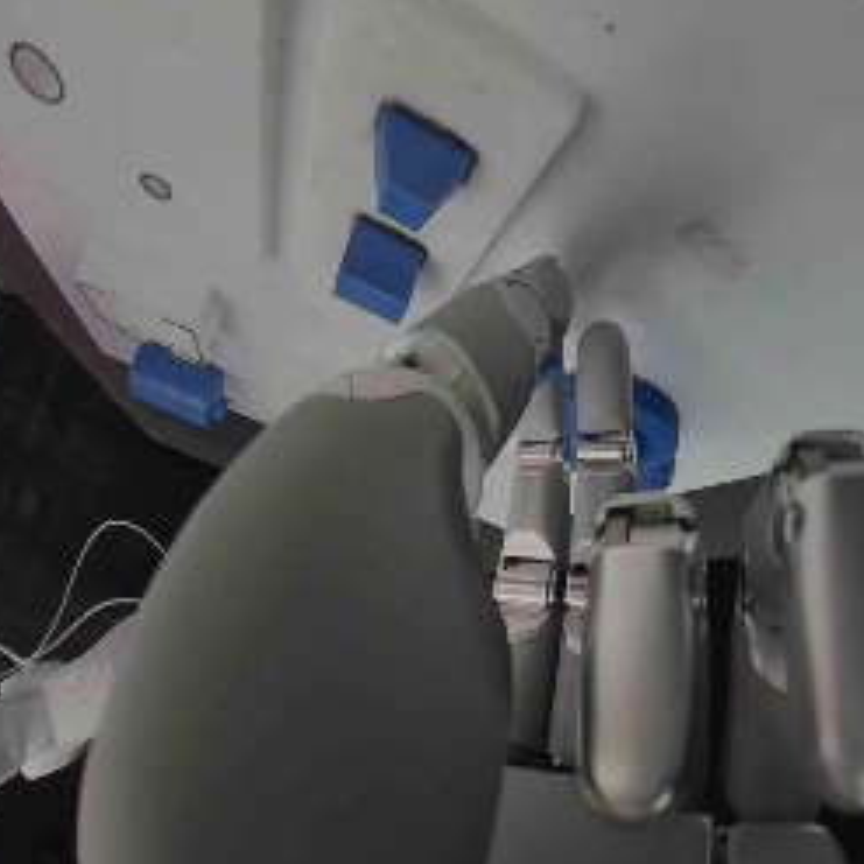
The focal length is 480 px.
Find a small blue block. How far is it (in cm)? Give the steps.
Position in the image: (418, 169)
Edge pixels: (389, 214), (433, 126)
Size in pixels = √((433 - 389)² + (214 - 126)²) = 98 px
Real size ≈ 1.9 cm
Distance from the camera = focal length × real size / size in pixels = 480 × 1.9 / 98 = 9.3 cm
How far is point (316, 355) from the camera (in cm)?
23.2
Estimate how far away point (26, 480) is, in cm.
115.4
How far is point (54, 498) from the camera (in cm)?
124.1
